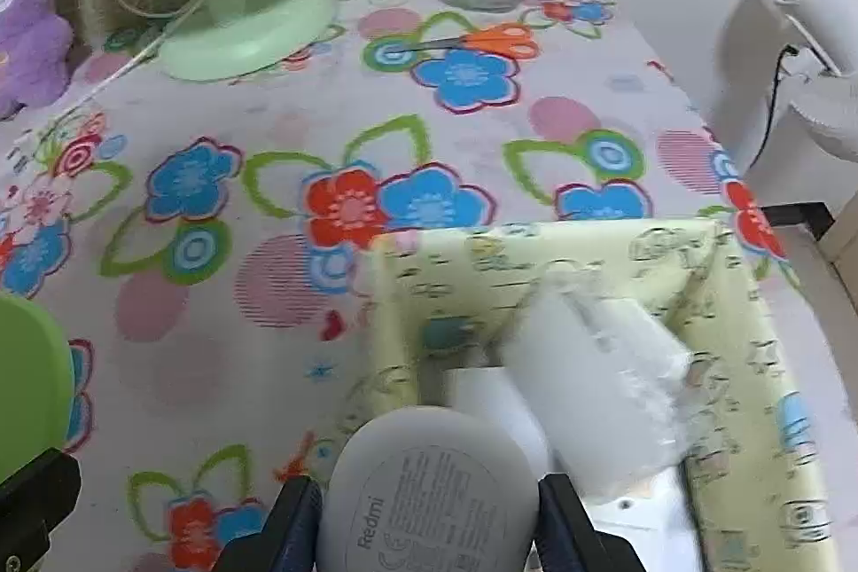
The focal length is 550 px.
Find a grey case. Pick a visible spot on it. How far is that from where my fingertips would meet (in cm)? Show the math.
Where the fingertips would meet: at (431, 502), depth ≈ 12.9 cm
Grey case: at (428, 525), depth ≈ 10.5 cm
Forward = object depth − fingertip depth = 10.5 − 12.9 = -2.4 cm
Right of the fingertips ≈ -0.1 cm
Down from the fingertips ≈ -0.2 cm
Total distance = √(forward² + right² + down²) = √((-2.4)² + (-0.1)² + (-0.2)²) = 2.4 cm
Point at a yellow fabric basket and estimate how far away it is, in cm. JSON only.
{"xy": [759, 365], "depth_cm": 18.5}
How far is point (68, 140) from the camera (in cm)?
38.6
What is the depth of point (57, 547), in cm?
24.8
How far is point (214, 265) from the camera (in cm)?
31.9
